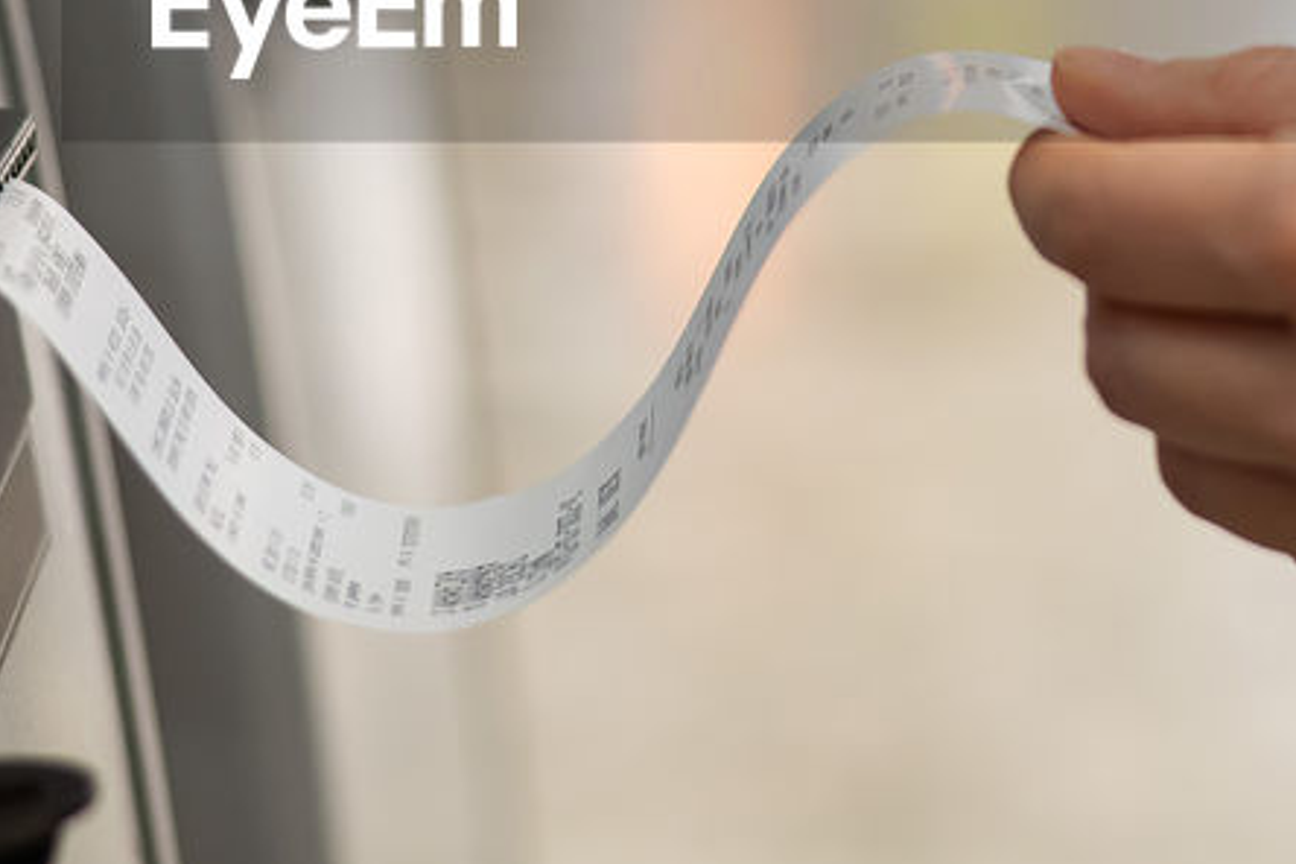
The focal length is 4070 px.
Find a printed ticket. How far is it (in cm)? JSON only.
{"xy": [433, 535], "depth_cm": 71.9}
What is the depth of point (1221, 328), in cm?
73.2
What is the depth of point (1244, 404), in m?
0.72
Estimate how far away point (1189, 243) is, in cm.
71.1
